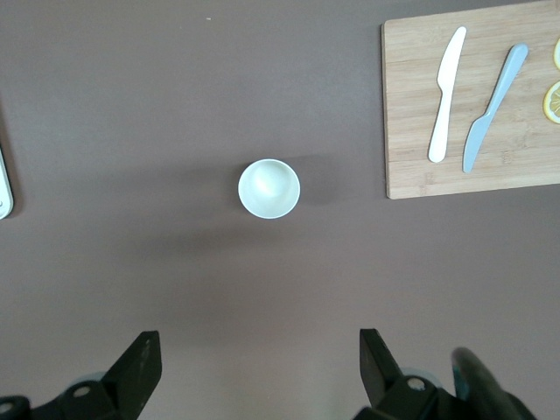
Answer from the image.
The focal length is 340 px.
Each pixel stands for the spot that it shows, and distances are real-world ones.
Going straight from pixel (172, 86) to pixel (332, 133) covers 234mm.
Of pixel (458, 328) and pixel (172, 86), the camera is farther from pixel (458, 328).
From where the picture was taken, pixel (72, 116) is about 484mm away.
The vector from pixel (72, 116) to pixel (28, 260) has a length of 246mm.
Judging by eye, pixel (332, 133) is 485mm from the camera.
